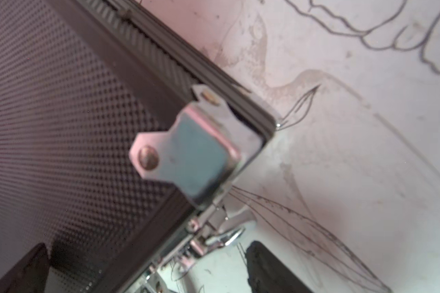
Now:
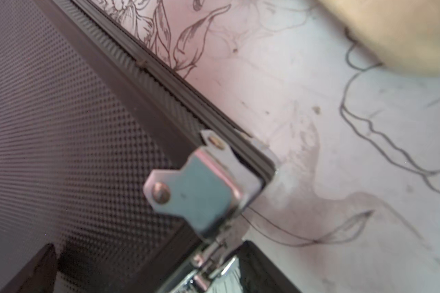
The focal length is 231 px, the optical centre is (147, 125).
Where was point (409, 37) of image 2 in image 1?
out of view
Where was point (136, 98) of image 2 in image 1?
moved
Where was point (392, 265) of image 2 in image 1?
[338, 132]
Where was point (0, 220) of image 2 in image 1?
out of view
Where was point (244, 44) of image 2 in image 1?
out of view
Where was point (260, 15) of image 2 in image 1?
out of view
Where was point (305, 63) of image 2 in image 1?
out of view
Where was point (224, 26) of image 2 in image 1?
out of view
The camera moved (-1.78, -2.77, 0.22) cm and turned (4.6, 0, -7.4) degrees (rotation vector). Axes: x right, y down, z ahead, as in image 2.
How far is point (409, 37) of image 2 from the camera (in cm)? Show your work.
Match in image 1: out of view, so can't triangulate
Estimated depth ≈ 6.9 cm
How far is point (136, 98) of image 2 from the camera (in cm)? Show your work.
Match in image 1: it moved, so can't triangulate
Estimated depth ≈ 7.5 cm
